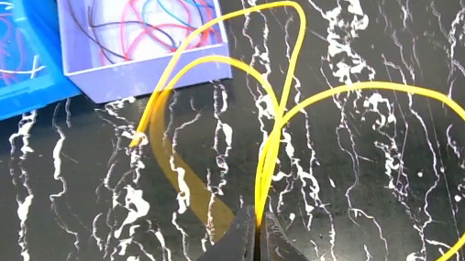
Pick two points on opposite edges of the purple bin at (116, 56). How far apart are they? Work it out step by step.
Actual span: about 18.5 cm
Edge pixels: (60, 28), (220, 12)
Apparent span = sqrt((220 - 60)^2 + (28 - 12)^2) = 161 px
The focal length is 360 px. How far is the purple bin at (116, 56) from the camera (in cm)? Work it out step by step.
Depth = focal length * actual span / apparent span = 360 * 18.5 / 161 = 41.4 cm
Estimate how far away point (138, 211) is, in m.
0.396
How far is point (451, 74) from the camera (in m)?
0.439
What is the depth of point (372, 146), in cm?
41.6
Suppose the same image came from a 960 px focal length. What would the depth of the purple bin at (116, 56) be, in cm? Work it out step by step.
Depth = focal length * actual span / apparent span = 960 * 18.5 / 161 = 110.3 cm
